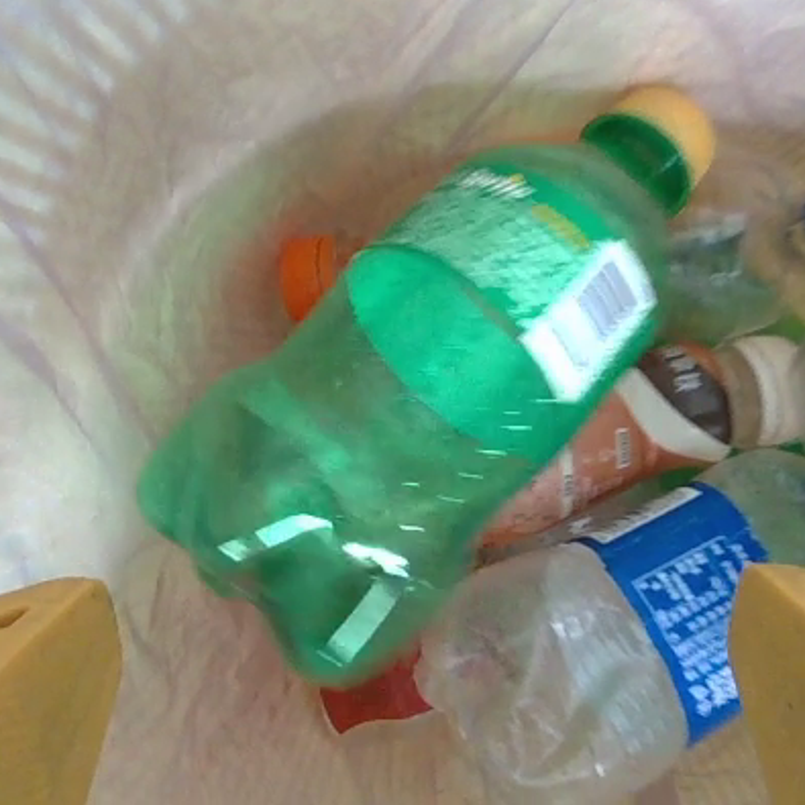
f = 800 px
Question: Would you say the claw sits to the right of the green soda bottle @ (x=329, y=484)? Format: JSON
Answer: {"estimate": true}

Question: Which horizontal direction does the green soda bottle @ (x=329, y=484) take toward the blue label @ (x=677, y=553) in this image, right or left? Format: JSON
Answer: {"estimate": "right"}

Question: Is it true that advancing the gripper 50 millimeters would make its fingertips undershoot the blue label @ (x=677, y=553)? Format: JSON
Answer: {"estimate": true}

Question: Would the fingertips overshoot the green soda bottle @ (x=329, y=484) if the gripper advanced 18 millimeters? Format: JSON
Answer: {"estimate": false}

